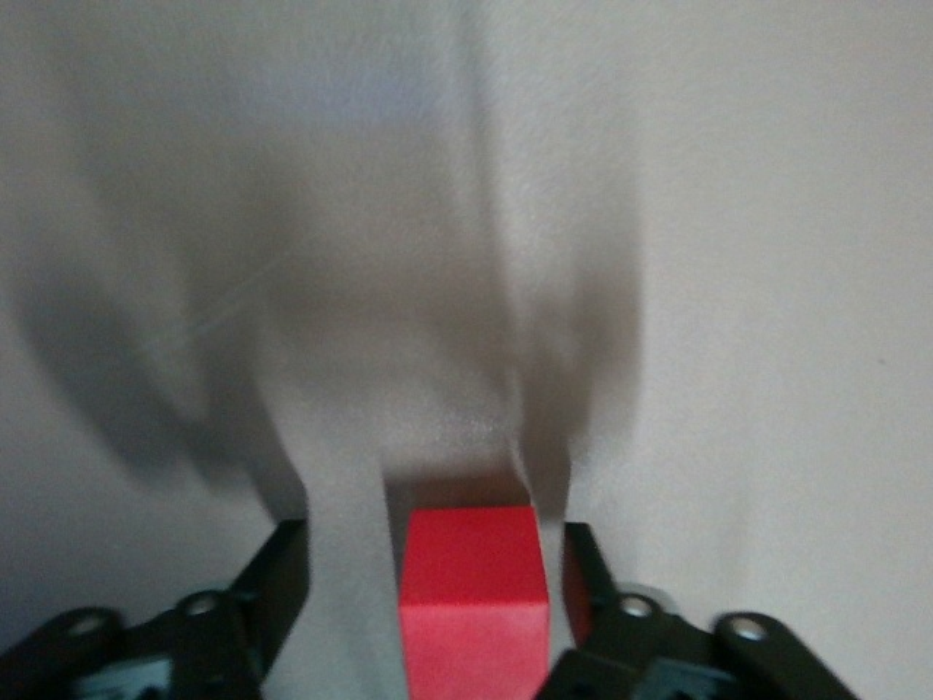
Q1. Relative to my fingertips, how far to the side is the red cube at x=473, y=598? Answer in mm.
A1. right by 11 mm

